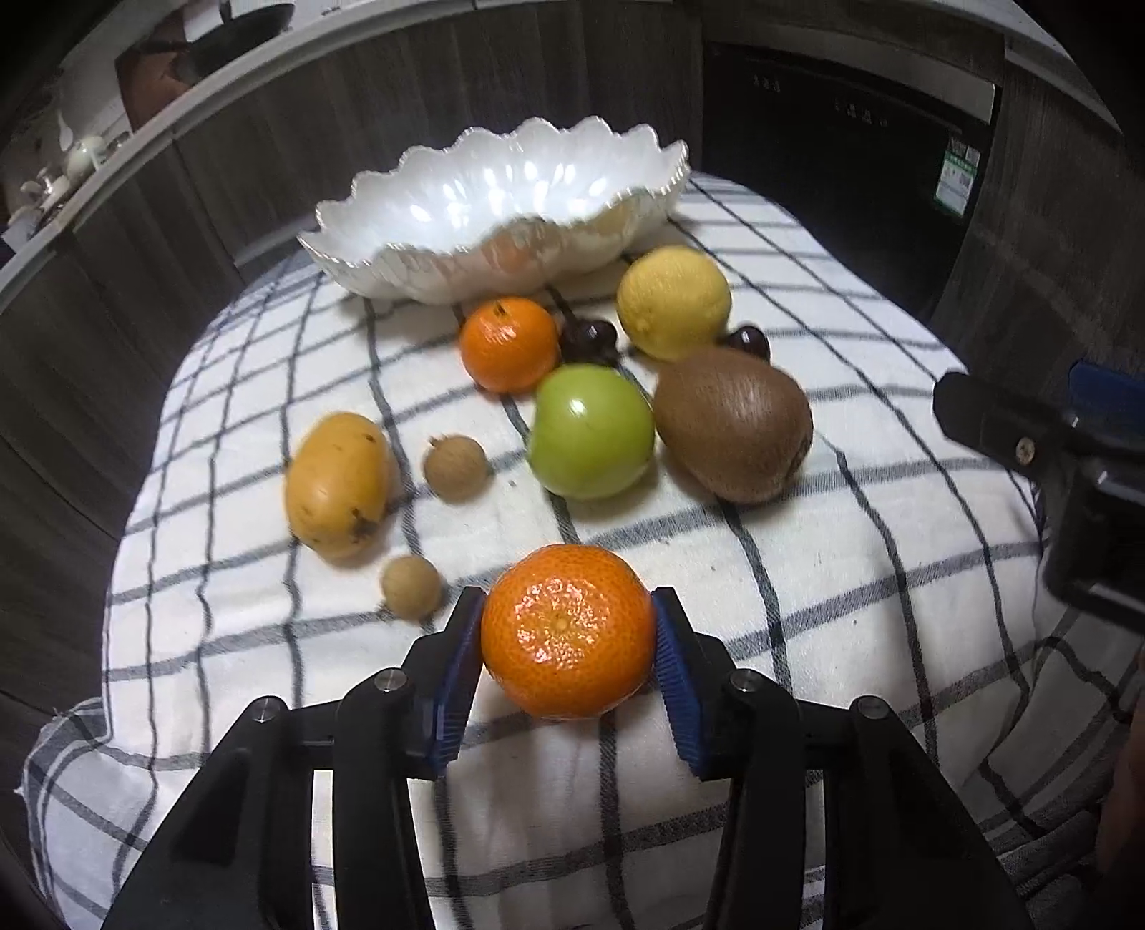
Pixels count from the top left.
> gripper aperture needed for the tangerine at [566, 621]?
About 4.2 cm, judging by the image.
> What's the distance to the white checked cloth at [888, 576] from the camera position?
Somewhere near 13.9 cm.
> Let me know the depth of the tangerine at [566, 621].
The tangerine at [566, 621] sits about 9.7 cm away.
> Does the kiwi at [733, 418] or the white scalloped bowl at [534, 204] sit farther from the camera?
The white scalloped bowl, I'd say.
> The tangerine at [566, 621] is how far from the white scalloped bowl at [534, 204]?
Looks like 36.9 cm.
